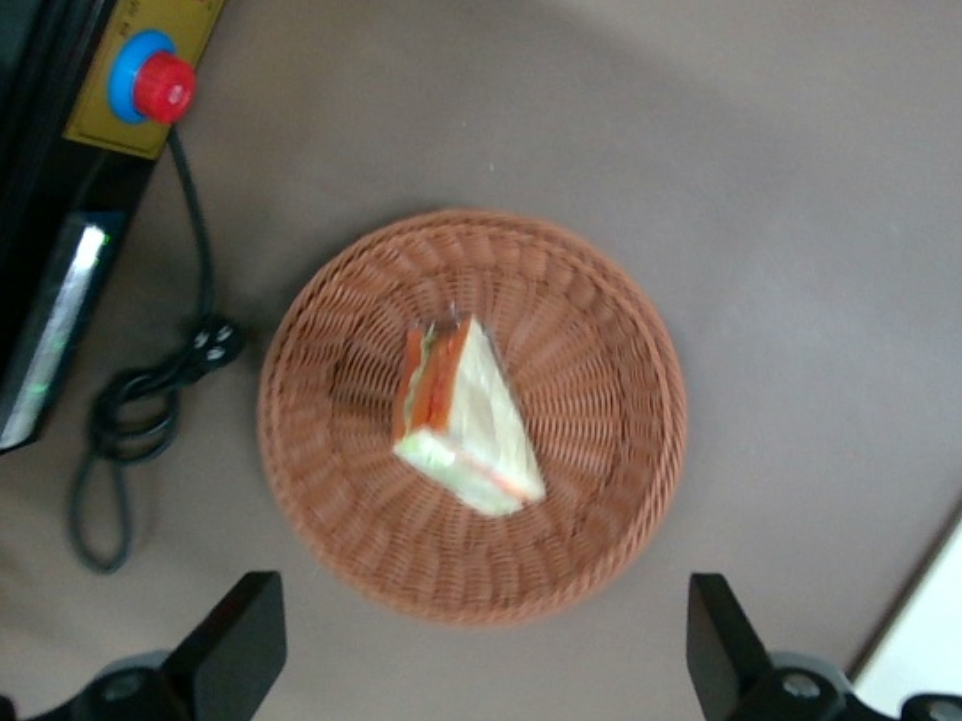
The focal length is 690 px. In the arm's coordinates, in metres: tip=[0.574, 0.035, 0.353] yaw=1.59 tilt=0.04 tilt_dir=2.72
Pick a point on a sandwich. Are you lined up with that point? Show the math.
Sandwich: pixel (462, 423)
Where the gripper would land: (515, 374)
Gap right in the image ≈ -0.030 m
Gap up in the image ≈ -0.014 m
Image right, in the arm's axes = (cos(yaw), sin(yaw)) = (cos(1.59), sin(1.59)) = (-0.019, 1.000)
Image up, in the arm's axes = (-sin(yaw), cos(yaw)) = (-1.000, -0.019)
Move = gap right · image right + gap up · image up = -0.030 · (-0.019, 1.000) + (-0.014) · (-1.000, -0.019) = (0.015, -0.030) m
Target = tip + move = (0.574, 0.035) + (0.015, -0.030) = (0.589, 0.005) m
Length of the move = √(0.015² + (-0.030)²) = 0.034 m
Lined up (within 0.02 m)? 0.034 ≥ 0.02, so no
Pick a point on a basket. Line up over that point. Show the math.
Basket: pixel (627, 494)
Where the gripper would land: (515, 374)
Gap right in the image ≈ 0.079 m
Gap up in the image ≈ -0.088 m
Image right, in the arm's axes = (cos(yaw), sin(yaw)) = (cos(1.59), sin(1.59)) = (-0.019, 1.000)
Image up, in the arm's axes = (-sin(yaw), cos(yaw)) = (-1.000, -0.019)
Move = gap right · image right + gap up · image up = 0.079 · (-0.019, 1.000) + (-0.088) · (-1.000, -0.019) = (0.086, 0.081) m
Target = tip + move = (0.574, 0.035) + (0.086, 0.081) = (0.660, 0.116) m
Length of the move = √(0.086² + 0.081²) = 0.118 m
Lined up to begin with (within 0.02 m)? 0.118 ≥ 0.02, so no
